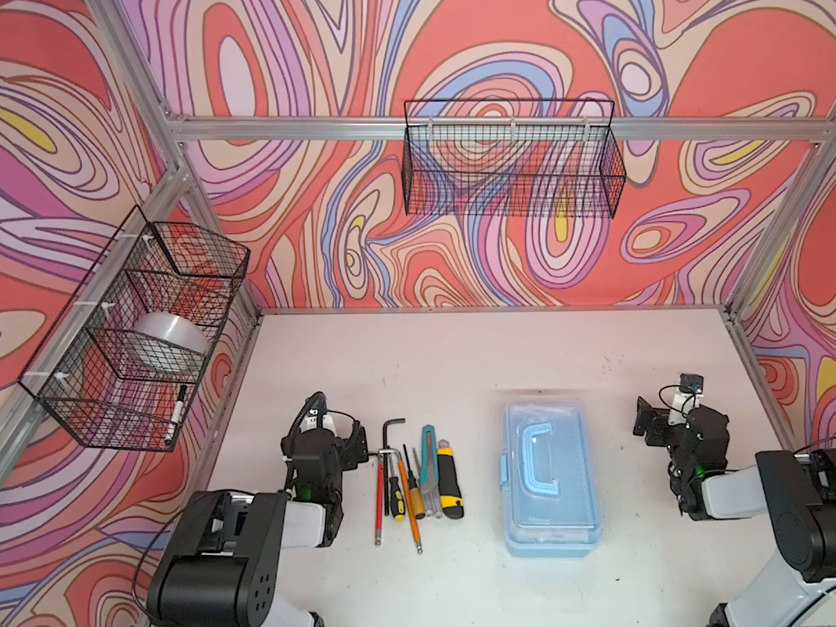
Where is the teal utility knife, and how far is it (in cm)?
(429, 445), 98.4 cm
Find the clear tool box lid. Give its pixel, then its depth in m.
(548, 480), 0.815 m
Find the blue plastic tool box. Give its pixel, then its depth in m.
(549, 487), 0.811 m
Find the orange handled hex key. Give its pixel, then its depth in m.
(399, 460), 0.972 m
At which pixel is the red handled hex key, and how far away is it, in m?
(379, 478), 0.939 m
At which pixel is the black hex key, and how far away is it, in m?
(386, 424), 1.025 m
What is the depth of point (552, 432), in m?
0.88
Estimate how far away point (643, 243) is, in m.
1.16
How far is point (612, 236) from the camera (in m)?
1.14
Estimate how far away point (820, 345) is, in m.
0.97
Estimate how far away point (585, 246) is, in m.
1.16
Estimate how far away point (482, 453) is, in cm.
98.2
